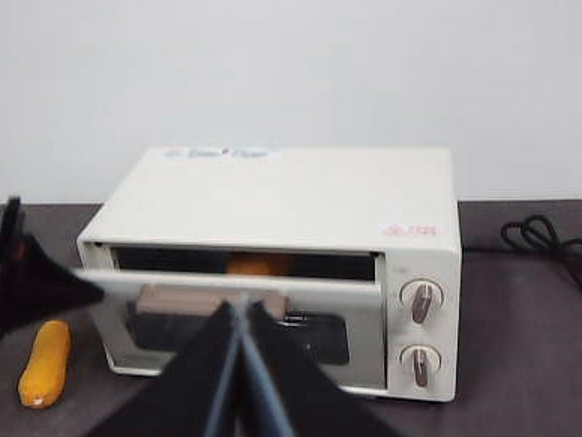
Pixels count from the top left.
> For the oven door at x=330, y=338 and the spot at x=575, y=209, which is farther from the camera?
Farther: the spot at x=575, y=209
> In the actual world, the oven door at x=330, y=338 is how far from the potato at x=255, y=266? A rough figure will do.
My estimate is 10 cm.
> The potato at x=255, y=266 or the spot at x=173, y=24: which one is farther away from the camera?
The spot at x=173, y=24, it's more distant.
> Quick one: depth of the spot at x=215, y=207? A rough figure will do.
67 cm or so.
